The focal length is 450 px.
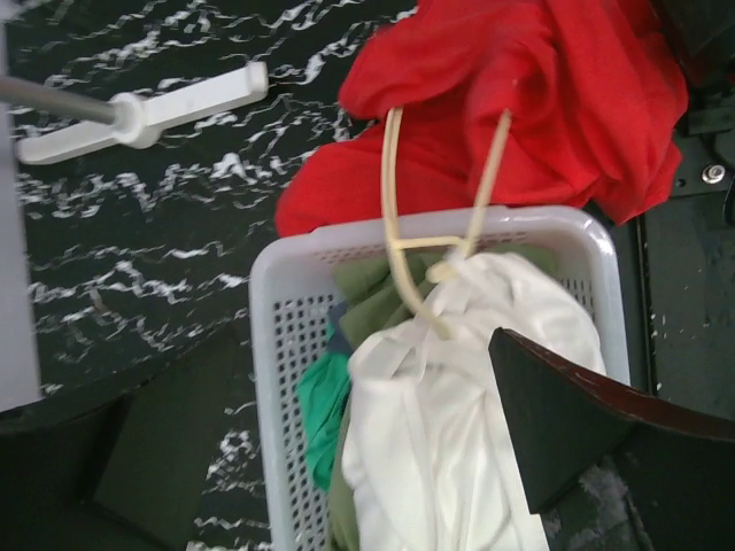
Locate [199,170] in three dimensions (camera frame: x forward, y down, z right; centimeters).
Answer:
(50.5, -12.4, -19.2)

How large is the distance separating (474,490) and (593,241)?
16.3cm

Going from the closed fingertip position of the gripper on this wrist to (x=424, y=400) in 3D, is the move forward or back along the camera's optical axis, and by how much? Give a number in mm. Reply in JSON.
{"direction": "forward", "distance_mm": 104}

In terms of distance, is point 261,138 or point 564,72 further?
point 261,138

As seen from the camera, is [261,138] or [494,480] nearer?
[494,480]

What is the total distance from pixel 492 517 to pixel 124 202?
1.735ft

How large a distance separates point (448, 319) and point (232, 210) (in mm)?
313

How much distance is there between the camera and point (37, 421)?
2.59 inches

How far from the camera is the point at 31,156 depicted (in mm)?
577

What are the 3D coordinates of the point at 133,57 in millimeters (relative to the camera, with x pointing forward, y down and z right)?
(529, -265, -281)

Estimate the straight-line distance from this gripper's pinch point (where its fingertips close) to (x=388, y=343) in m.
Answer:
0.130

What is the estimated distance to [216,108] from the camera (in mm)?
479

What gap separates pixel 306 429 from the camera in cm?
38.2

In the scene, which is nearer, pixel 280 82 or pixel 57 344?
pixel 280 82

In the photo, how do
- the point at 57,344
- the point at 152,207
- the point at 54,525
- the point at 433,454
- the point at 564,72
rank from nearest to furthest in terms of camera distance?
the point at 54,525 < the point at 433,454 < the point at 564,72 < the point at 152,207 < the point at 57,344

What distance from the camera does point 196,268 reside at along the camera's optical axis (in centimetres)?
51.3

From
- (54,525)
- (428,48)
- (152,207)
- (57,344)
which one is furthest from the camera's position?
(57,344)

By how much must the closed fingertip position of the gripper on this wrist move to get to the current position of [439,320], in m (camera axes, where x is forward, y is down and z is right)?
(0.116, 0.005, 0.043)

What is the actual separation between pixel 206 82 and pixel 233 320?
258mm

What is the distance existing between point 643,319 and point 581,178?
0.455 ft

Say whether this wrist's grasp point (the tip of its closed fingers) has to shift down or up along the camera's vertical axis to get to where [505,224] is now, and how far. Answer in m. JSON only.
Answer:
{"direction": "up", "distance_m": 0.055}

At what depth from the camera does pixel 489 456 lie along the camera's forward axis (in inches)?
9.71

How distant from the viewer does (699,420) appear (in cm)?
7.5

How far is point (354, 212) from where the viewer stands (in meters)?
0.408

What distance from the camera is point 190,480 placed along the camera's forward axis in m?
0.112

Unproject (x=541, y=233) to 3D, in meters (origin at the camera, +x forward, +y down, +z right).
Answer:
(0.292, -0.030, 0.113)

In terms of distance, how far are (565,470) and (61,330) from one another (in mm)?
683
